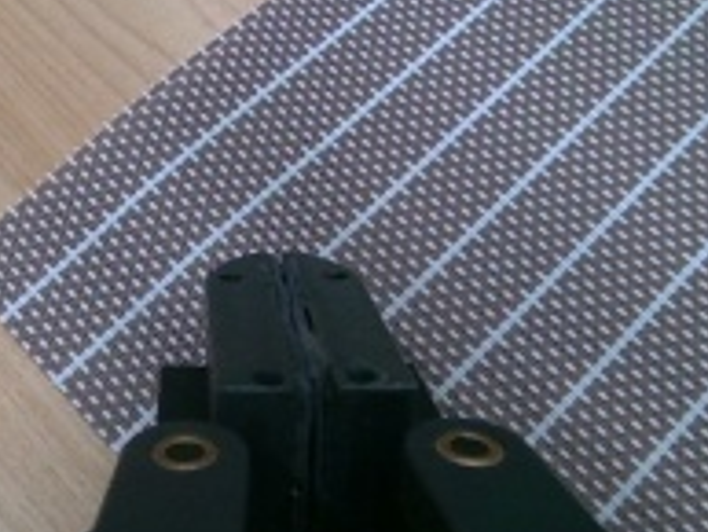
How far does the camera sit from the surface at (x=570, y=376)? approx. 0.12 meters
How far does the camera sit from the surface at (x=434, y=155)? approx. 0.13 meters
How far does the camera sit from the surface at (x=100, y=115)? approx. 0.13 meters
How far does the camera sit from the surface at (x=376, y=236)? approx. 0.13 meters
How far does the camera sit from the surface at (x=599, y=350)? approx. 0.13 meters
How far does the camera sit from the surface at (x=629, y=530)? approx. 0.12 meters
